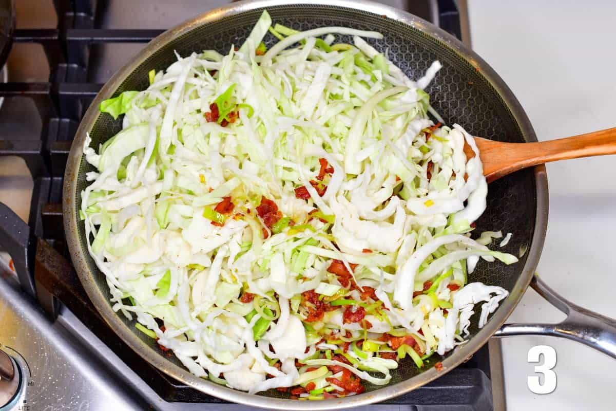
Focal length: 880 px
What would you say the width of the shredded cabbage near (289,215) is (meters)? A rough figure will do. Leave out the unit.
0.28

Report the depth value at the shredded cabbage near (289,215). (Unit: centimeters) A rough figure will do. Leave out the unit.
57

